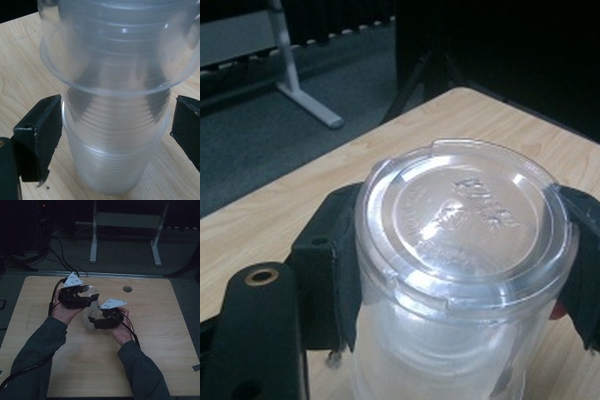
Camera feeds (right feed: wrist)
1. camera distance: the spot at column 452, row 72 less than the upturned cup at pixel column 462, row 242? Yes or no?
no
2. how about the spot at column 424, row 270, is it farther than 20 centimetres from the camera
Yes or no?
no
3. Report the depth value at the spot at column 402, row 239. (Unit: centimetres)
~8.5 centimetres
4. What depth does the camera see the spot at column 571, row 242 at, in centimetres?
~8.3 centimetres
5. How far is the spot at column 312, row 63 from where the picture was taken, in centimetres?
~204.8 centimetres
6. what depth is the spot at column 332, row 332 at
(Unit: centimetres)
~7.9 centimetres
